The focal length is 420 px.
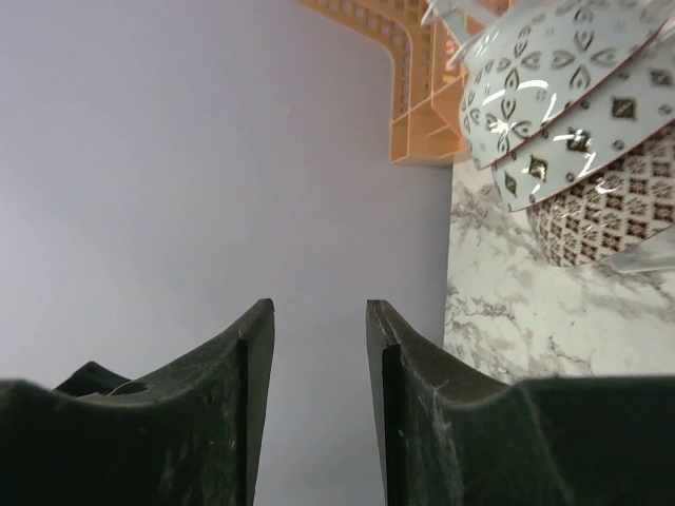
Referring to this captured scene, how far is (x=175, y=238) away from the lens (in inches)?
24.35

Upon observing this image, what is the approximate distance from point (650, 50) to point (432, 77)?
395 millimetres

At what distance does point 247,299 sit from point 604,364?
1.556 feet

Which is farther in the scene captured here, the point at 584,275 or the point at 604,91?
the point at 584,275

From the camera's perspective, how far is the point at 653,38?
18.5cm

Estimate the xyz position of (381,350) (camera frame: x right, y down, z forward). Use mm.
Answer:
(11, 25, 109)

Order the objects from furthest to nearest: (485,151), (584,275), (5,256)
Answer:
(5,256) > (584,275) > (485,151)

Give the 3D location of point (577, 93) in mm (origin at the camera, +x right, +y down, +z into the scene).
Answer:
(110, -75, 189)

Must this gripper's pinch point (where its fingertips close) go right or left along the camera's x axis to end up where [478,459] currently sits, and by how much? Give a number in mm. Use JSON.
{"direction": "right", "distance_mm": 23}

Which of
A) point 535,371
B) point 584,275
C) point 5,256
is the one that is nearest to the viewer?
point 584,275

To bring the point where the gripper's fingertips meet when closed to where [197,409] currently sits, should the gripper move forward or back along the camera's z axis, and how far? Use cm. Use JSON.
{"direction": "back", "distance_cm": 8.3}

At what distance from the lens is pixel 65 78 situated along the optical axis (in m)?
0.573

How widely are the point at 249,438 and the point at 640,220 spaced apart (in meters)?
0.199

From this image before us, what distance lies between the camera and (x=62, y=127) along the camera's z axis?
0.577 metres

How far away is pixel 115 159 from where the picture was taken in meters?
0.593

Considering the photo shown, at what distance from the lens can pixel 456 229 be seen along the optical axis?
2.060 ft

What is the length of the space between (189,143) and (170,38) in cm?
15.1

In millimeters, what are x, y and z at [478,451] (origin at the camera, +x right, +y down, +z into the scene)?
(16, 23, 48)

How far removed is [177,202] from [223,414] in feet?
1.925

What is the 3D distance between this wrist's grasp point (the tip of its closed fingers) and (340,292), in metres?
0.525

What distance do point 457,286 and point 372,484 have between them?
1.257 ft

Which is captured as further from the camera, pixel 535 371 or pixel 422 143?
pixel 422 143

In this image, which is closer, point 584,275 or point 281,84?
point 584,275

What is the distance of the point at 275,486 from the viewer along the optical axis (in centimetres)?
68.3

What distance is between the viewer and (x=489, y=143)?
0.226 metres

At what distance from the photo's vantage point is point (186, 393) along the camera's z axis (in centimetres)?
6.8

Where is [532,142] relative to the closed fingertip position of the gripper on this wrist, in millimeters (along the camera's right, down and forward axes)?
(105, -76, 62)
